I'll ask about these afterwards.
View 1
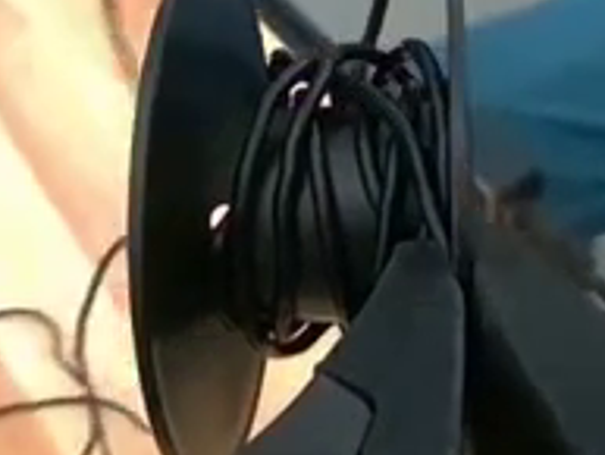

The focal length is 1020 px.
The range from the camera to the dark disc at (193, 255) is 14 cm.
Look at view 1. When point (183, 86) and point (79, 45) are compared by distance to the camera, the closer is point (183, 86).
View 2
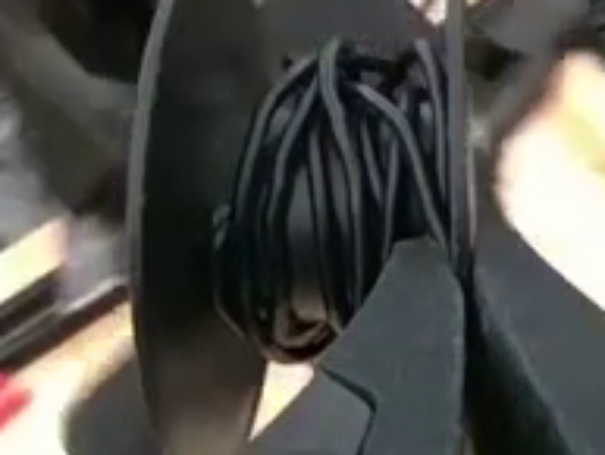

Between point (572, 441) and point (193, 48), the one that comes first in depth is point (572, 441).
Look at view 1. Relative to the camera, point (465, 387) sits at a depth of 8 cm.
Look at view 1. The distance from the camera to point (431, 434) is 6 cm.
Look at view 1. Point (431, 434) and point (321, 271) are 7 cm apart.
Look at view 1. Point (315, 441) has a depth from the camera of 6 cm.
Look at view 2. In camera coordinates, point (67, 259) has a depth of 89 cm.
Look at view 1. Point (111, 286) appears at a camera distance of 47 cm.
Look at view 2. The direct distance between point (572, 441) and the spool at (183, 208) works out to 9 cm.
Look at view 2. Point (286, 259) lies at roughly 15 cm from the camera.
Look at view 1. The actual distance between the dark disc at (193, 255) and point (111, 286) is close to 34 cm.
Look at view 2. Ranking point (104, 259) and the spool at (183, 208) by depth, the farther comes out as point (104, 259).
